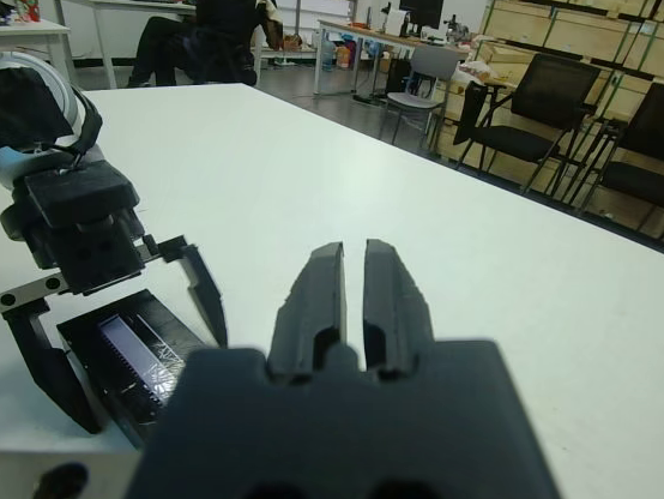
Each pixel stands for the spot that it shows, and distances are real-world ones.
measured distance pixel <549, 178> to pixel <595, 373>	2146 millimeters.
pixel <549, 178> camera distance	2048 millimeters.
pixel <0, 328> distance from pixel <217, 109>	548 millimeters.
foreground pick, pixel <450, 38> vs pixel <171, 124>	Pixel <171, 124>.
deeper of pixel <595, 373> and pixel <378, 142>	Pixel <378, 142>.
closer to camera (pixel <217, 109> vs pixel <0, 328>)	Pixel <0, 328>.
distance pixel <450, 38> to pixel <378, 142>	3028 millimeters.
